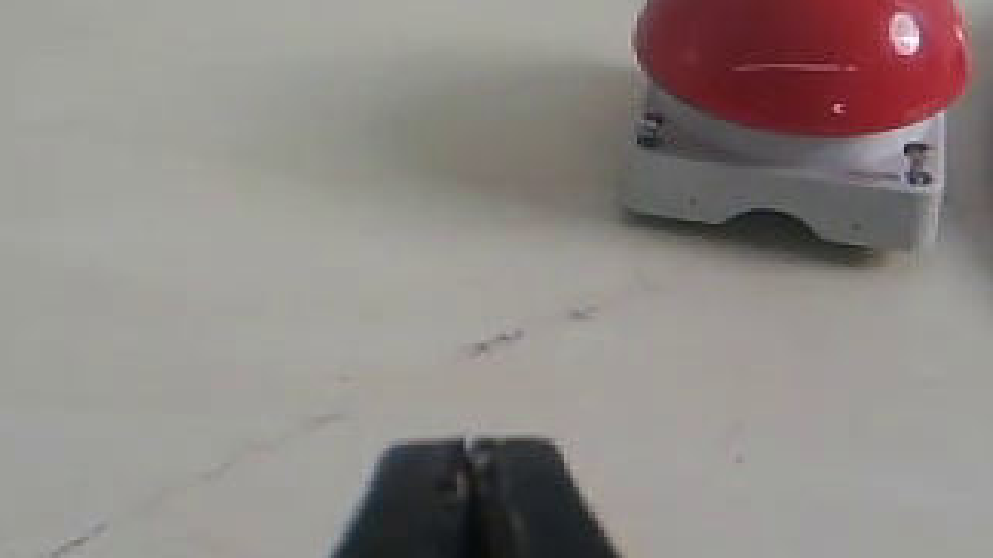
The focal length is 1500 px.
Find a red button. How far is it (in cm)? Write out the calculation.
Position in the image: (801, 19)
Edge pixels: (646, 12), (964, 31)
Span in pixels = sqrt((964 - 646)^2 + (31 - 12)^2) = 319 px
True span ≈ 7.6 cm
Depth = focal length * true span / span in pixels = 1500 * 7.6 / 319 = 35.7 cm
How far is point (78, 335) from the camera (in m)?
0.38
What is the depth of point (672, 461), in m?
0.35
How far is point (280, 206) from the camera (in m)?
0.42
